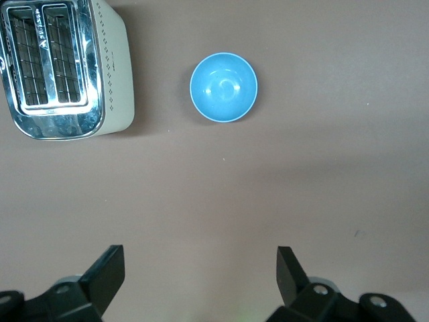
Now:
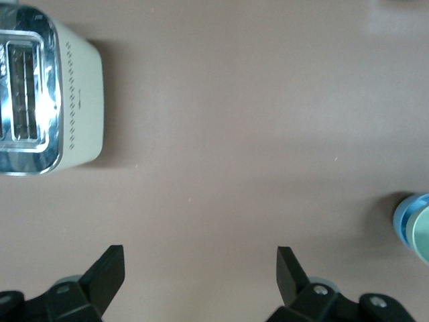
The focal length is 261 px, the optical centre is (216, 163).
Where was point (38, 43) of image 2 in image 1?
[71, 3]
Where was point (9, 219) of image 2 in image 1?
[53, 193]
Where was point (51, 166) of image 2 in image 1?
[94, 128]
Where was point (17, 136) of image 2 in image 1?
[60, 101]
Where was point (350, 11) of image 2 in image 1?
out of view
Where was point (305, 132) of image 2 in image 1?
[333, 79]
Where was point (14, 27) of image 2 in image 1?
out of view
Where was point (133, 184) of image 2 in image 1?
[166, 149]
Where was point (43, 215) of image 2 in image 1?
[84, 187]
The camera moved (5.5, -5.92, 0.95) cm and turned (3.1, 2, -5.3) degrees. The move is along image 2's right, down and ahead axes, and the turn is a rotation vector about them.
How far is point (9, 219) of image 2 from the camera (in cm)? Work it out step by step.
Same point in image 1: (53, 193)
Lens distortion: small
Without the rotation = (53, 193) rotated by (-3.1, -2, 5.3) degrees = (36, 192)
Shift in x = 36 - 9 = 27 px
Pixels from centre = 36 - 216 = -180 px
Depth = (focal length · move right - pixels from centre · move ahead) / shift = (261 · 5.5 - (-180) · 0.95) / 27 = (1435.5 - (-171)) / 27 = 1606.5 / 27 = 59.5 cm
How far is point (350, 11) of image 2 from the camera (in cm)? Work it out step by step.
Same point in image 1: out of view, so can't triangulate
Depth by eye ≈ 53.7 cm
